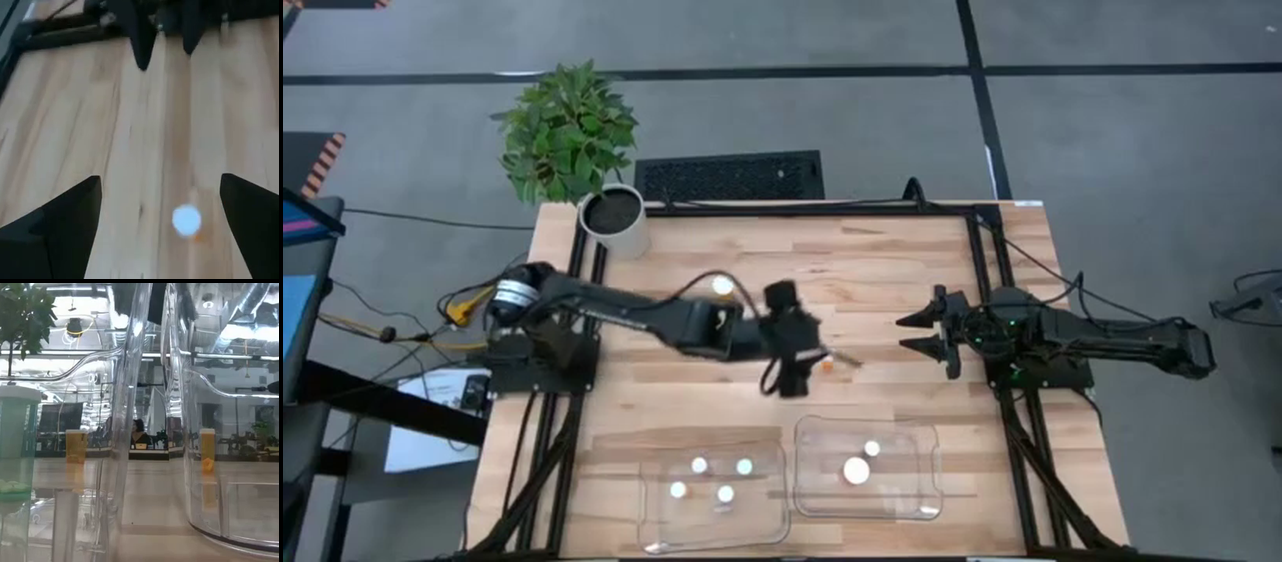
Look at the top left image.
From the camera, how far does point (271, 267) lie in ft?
0.235

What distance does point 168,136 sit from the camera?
35.0 cm

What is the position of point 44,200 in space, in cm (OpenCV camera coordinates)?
(-13.3, 8.5, 34.8)

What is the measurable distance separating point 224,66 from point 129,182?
0.227 meters

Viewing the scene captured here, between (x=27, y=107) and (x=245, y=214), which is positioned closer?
(x=245, y=214)

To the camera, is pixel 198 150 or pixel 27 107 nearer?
pixel 198 150

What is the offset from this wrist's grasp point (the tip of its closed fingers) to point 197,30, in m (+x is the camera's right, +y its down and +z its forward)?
(0.036, -0.105, 0.086)

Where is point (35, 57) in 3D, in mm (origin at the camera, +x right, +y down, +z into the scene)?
(-221, -173, 527)

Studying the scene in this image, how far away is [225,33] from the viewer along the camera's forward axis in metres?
0.422

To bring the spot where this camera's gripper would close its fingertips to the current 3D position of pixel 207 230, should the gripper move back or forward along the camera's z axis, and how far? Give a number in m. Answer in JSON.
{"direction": "forward", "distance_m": 0.168}

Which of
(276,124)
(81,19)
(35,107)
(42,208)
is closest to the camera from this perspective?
(42,208)

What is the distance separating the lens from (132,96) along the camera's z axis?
0.403 m

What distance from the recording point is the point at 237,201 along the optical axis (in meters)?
0.090

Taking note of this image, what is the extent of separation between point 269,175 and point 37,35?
1.715ft

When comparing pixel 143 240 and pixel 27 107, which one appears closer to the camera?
pixel 143 240

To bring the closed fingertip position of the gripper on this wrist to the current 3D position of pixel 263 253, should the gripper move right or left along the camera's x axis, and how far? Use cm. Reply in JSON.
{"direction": "right", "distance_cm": 2.9}

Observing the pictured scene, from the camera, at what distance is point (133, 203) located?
31.4 centimetres

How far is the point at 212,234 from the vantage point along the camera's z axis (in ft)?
0.898

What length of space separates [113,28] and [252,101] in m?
0.295

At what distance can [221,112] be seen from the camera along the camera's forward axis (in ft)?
1.140

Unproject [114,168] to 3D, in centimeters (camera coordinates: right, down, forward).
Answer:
(-3.5, 4.0, 34.5)

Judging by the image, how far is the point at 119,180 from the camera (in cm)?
33.5

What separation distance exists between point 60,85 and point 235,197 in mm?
428

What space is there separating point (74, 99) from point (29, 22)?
0.913 ft

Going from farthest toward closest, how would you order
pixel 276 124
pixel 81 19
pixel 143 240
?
pixel 81 19 > pixel 276 124 > pixel 143 240

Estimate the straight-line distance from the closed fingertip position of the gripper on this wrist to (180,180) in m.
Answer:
0.211
